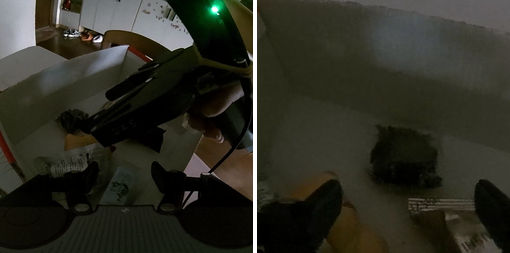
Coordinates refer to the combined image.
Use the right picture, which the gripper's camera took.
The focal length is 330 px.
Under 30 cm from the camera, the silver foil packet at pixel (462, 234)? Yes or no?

yes

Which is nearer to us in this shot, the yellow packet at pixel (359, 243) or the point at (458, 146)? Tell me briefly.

The yellow packet at pixel (359, 243) is the nearer one.

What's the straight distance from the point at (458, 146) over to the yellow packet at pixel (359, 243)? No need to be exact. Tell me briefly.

It's about 11 cm.

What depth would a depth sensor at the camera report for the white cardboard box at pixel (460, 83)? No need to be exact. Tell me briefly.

Approximately 19 cm.

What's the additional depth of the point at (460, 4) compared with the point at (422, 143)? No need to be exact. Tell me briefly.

Depth difference is 10 cm.

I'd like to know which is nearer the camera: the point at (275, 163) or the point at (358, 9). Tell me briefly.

The point at (358, 9) is closer.

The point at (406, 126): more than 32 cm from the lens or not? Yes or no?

no

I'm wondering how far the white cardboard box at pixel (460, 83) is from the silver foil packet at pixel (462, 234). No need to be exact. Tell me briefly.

Best guess: 9 cm.

